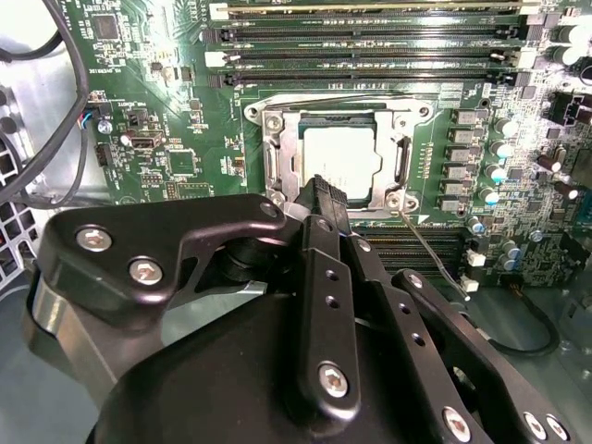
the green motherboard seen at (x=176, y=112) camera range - 206 millimetres
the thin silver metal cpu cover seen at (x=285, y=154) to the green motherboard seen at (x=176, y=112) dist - 66 millimetres
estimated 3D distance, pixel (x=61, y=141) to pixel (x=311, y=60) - 131 millimetres
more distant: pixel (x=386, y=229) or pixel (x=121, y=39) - pixel (x=386, y=229)
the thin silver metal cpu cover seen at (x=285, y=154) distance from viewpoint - 207 millimetres
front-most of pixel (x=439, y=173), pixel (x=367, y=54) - pixel (x=367, y=54)
